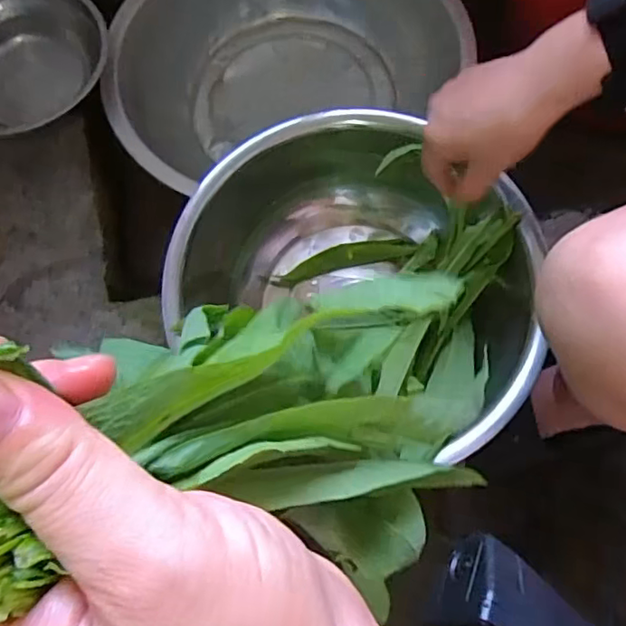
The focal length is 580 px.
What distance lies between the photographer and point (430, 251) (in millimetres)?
541

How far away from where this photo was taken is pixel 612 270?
0.246m

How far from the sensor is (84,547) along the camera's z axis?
0.352ft

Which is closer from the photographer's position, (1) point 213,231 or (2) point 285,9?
(1) point 213,231

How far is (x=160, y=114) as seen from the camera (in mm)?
733

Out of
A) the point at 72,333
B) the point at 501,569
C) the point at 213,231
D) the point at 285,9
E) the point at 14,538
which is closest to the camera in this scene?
the point at 14,538

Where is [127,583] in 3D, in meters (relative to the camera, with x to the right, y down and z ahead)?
(-0.033, 0.047, 0.105)

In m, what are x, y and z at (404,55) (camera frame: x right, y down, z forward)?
(0.120, -0.337, 0.735)

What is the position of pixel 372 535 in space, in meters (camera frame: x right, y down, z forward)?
(0.021, 0.080, 0.214)

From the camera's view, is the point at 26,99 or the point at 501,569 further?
the point at 26,99

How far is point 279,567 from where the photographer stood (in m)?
0.118

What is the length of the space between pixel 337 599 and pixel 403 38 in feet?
2.385

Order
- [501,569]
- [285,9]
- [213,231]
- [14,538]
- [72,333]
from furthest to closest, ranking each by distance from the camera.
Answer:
[285,9] > [213,231] > [72,333] > [501,569] > [14,538]

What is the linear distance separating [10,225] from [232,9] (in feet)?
1.297

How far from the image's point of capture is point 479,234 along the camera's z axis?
1.623 ft

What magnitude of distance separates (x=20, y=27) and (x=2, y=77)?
0.207ft

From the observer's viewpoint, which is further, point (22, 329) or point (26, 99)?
point (26, 99)

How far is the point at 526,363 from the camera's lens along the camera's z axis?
43.8 centimetres

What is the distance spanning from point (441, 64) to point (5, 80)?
1.743ft

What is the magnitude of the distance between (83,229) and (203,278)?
13.5 centimetres

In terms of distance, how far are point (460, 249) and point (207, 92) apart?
43.2cm

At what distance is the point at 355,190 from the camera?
0.545 metres

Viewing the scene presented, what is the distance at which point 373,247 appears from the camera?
55.9 cm
